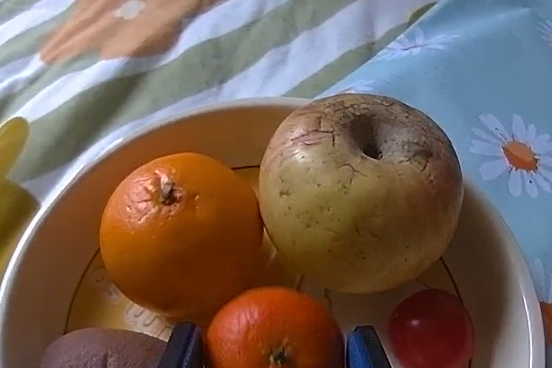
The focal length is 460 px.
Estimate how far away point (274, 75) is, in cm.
52.2
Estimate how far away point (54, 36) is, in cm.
58.5
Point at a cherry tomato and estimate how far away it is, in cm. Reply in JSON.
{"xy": [429, 329], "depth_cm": 14.5}
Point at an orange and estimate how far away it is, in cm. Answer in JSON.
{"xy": [182, 225], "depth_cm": 14.3}
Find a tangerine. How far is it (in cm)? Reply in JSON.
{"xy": [273, 346], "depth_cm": 9.7}
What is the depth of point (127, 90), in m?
0.503
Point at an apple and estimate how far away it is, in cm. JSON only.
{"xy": [359, 175], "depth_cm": 13.0}
